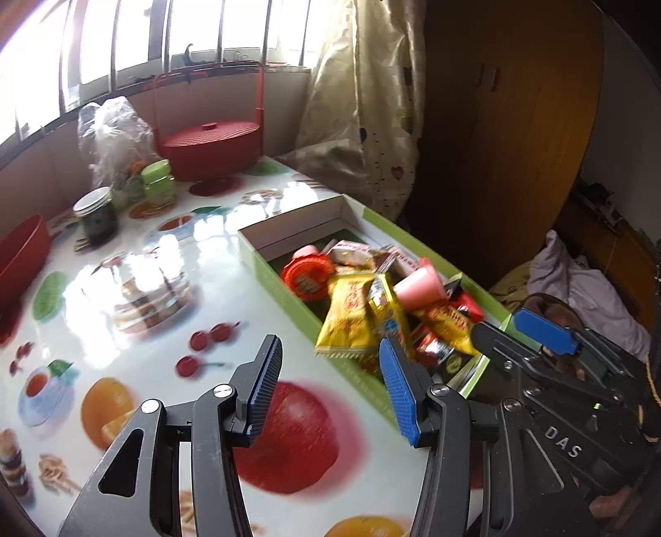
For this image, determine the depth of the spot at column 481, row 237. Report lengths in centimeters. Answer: approx. 83.2 centimeters
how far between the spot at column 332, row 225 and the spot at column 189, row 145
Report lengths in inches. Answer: approx. 11.9 inches
